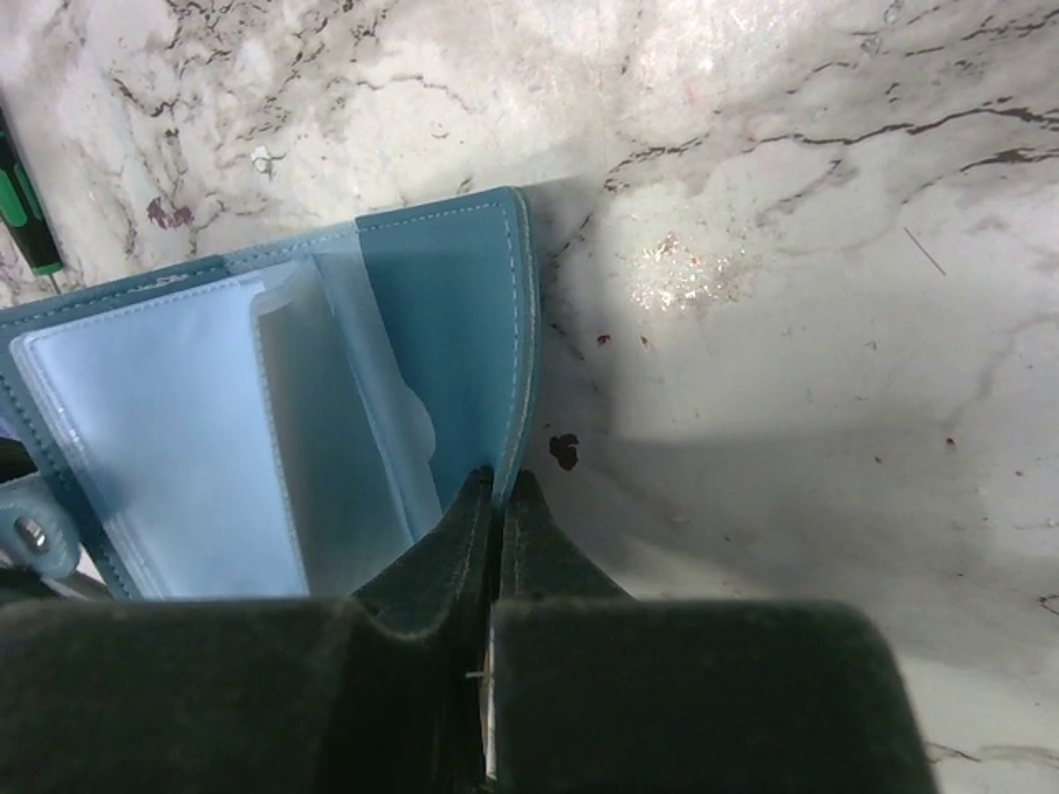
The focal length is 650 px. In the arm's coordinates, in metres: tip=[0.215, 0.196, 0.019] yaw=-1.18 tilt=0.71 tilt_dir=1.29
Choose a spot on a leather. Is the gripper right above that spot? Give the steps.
Leather: at (450, 265)
Spot straight below the gripper: (530, 469)
Gap right in the image ~ -0.013 m
Gap up in the image ~ 0.050 m
Image right, in the arm's axes = (cos(yaw), sin(yaw)) = (cos(-1.18), sin(-1.18)) = (0.381, -0.925)
Image up, in the arm's axes = (-sin(yaw), cos(yaw)) = (0.925, 0.381)
Move = gap right * image right + gap up * image up = -0.013 * (0.381, -0.925) + 0.050 * (0.925, 0.381) = (0.041, 0.031) m
Goal = tip + move = (0.215, 0.196) + (0.041, 0.031) = (0.256, 0.227) m
Distance to move = sqrt(0.041**2 + 0.031**2) = 0.051 m
Lined up (within 0.02 m)? 0.051 >= 0.02, so no
